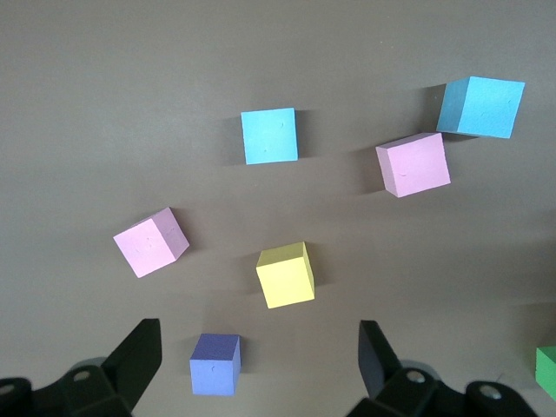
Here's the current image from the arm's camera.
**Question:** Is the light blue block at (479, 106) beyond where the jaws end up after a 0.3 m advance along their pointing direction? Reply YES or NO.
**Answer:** NO.

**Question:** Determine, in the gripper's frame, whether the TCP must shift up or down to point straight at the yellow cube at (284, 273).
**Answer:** To aim directly at the yellow cube at (284, 273), the end effector must shift, in its own frame, down.

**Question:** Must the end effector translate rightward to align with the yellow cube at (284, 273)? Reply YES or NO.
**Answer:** YES.

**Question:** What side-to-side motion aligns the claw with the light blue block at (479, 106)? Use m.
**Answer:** Roughly 0.228 m right for the light blue block at (479, 106).

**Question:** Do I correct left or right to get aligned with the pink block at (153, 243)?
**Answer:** Confirmed: left.

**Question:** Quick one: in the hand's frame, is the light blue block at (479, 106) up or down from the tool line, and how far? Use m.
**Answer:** The up/down move of the end effector in its own frame that lines it up with the light blue block at (479, 106) is 0.160 m up.

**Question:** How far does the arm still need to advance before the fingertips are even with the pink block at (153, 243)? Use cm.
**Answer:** About 26.4 cm.

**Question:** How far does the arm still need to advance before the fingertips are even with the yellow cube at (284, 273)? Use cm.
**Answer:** Something like 25.8 cm.

